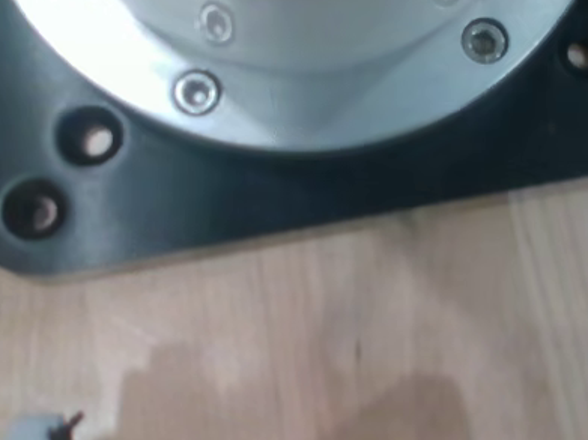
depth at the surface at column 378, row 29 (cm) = 11.7
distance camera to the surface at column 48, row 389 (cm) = 18.0
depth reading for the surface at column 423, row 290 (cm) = 17.8
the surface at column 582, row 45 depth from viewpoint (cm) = 16.2
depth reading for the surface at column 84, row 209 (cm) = 17.8
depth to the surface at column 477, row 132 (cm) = 16.3
